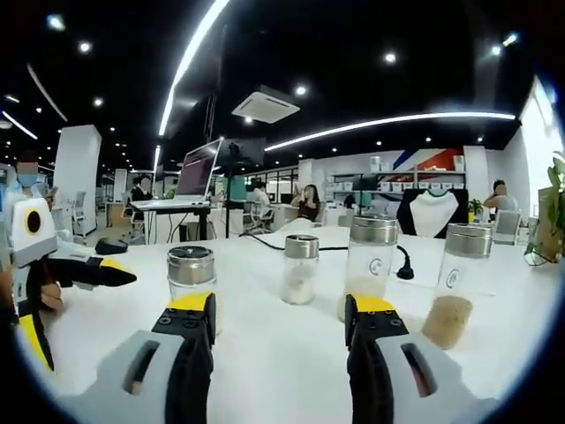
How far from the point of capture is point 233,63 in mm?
1983

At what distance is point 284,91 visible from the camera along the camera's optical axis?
281.3 centimetres

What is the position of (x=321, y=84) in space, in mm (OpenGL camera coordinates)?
(677, 2116, -2524)

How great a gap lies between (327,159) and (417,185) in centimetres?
289.6

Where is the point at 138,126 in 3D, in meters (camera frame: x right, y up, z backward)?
(-3.600, 2.140, -3.301)

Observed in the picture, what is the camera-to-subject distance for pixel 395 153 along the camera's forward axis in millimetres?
4317

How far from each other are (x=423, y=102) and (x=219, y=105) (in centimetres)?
402.6

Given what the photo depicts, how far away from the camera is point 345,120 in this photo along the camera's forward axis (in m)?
3.737

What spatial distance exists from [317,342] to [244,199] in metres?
1.729

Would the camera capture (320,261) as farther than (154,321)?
Yes

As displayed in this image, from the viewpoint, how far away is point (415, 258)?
389 millimetres

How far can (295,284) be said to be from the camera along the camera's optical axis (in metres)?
0.218

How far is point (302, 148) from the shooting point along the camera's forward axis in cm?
539.6

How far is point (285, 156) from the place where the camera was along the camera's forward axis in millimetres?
5657

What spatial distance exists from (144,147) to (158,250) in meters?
6.350

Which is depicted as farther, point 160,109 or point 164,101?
point 160,109

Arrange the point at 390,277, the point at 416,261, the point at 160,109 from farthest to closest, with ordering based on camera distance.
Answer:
the point at 160,109, the point at 416,261, the point at 390,277
